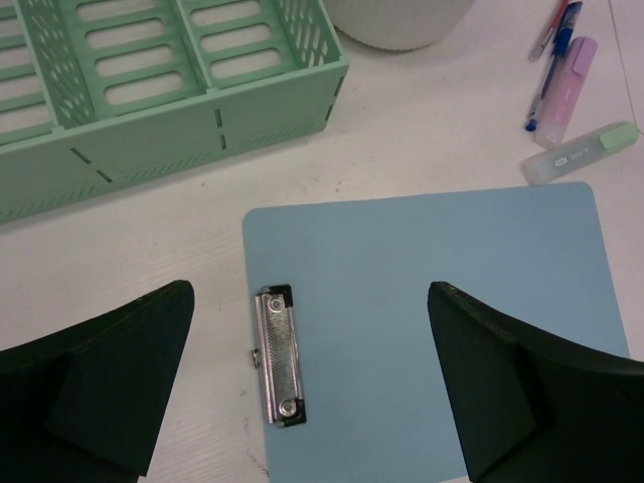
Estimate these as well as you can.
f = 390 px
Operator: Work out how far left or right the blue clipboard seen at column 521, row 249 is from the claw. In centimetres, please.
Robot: Right 17.1cm.
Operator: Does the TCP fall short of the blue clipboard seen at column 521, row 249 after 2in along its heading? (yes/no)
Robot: Yes.
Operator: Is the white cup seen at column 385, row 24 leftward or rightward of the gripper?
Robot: Right.
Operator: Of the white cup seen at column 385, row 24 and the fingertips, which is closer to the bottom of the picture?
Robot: The fingertips.
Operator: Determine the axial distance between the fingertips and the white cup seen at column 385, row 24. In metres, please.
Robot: 0.227m.
